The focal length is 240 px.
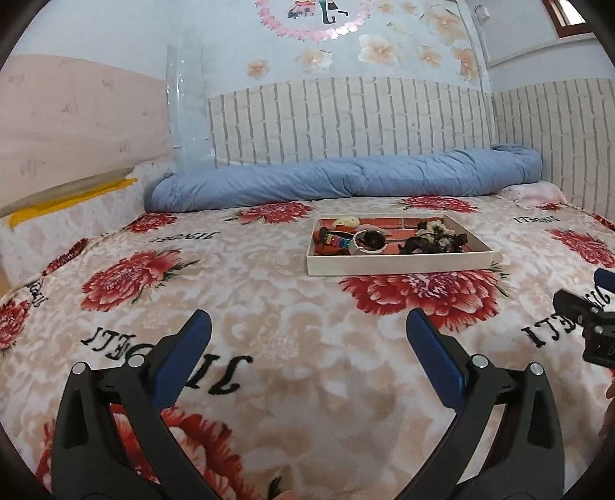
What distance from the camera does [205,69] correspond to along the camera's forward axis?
107.3 centimetres

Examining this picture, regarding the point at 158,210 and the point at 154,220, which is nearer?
the point at 154,220

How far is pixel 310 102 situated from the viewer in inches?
45.26

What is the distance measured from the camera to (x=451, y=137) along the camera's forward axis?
45.22 inches

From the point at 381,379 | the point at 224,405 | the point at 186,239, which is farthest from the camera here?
the point at 186,239

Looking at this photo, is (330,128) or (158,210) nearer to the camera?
(158,210)

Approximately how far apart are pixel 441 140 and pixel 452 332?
1.355m

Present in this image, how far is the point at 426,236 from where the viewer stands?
41.1 centimetres

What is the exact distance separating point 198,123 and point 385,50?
47.45 inches

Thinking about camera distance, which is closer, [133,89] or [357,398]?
[357,398]

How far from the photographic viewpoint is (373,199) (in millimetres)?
855

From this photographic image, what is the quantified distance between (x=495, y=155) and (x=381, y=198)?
0.648 m

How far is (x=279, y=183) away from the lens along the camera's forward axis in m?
0.902

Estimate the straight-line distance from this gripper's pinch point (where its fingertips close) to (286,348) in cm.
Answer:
12.7

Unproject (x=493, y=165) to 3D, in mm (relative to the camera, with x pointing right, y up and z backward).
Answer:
(826, 355, -773)

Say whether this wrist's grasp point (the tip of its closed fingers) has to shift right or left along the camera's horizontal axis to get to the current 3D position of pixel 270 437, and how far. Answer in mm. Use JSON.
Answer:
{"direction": "left", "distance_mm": 28}

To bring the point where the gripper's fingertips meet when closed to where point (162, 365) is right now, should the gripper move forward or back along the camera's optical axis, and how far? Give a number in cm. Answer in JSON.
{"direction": "back", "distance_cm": 6.8}

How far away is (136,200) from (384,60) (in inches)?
59.73

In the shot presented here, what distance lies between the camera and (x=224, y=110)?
1179mm

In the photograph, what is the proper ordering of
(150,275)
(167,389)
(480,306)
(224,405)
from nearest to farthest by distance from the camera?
(167,389)
(224,405)
(480,306)
(150,275)

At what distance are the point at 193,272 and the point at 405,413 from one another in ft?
1.317

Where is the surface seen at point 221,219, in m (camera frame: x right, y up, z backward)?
(-0.295, 0.088, -0.780)

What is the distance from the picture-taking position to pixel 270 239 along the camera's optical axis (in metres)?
0.540

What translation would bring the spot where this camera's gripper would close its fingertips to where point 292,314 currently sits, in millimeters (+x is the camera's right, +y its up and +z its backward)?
(-19, -51, -156)

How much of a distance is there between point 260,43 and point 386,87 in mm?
786

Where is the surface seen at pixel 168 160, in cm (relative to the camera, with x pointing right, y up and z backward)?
(-80.3, 48.7, -114.0)

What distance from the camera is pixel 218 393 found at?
17.4cm
